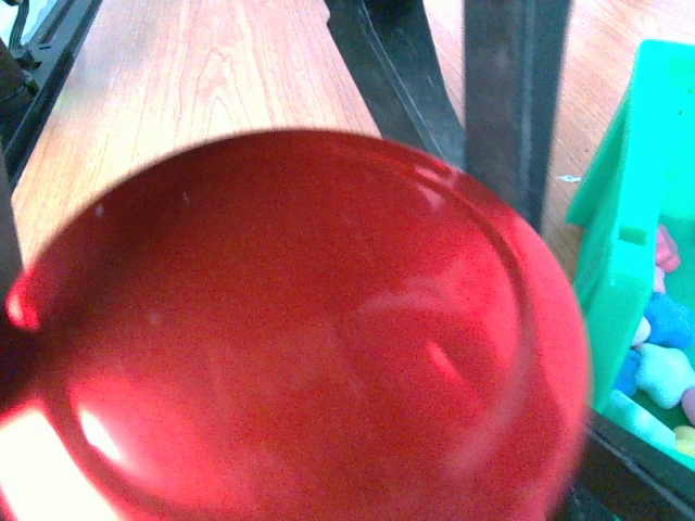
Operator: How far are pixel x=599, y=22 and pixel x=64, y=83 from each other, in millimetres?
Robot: Estimated: 461 mm.
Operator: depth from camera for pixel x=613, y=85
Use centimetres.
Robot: The camera is 30.8 cm from pixel x=613, y=85.
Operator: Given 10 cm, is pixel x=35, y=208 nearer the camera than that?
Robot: No
